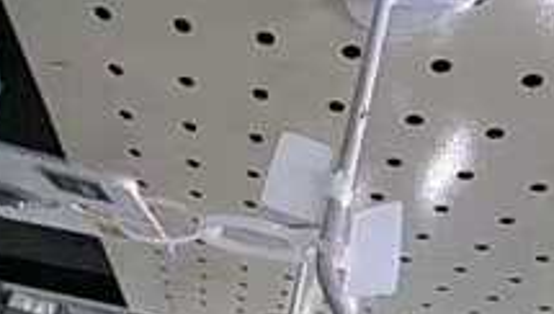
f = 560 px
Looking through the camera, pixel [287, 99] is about 22cm away.
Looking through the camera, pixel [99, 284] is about 50cm away.
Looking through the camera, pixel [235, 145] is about 25cm away.
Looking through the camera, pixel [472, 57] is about 19cm away.
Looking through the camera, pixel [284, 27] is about 19cm away.
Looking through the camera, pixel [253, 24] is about 19cm away.
